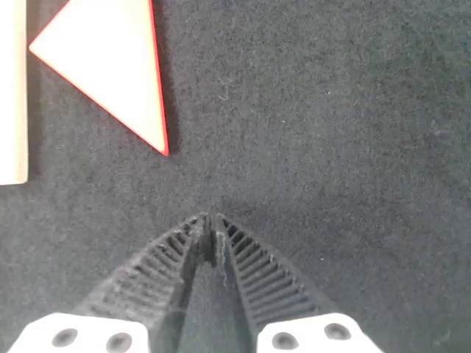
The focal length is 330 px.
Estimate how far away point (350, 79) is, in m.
0.153
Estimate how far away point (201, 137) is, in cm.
14.8
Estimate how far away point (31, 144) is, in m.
0.142
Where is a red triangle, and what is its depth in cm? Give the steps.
Location: (110, 67)
Endpoints: (96, 102), (155, 28)
Apparent size = √((155 − 96)² + (102 − 28)²) = 95 px
Physical size ≈ 4.1 cm
Distance from the camera = focal length × physical size ÷ apparent size = 330 × 4.1 ÷ 95 = 14.2 cm
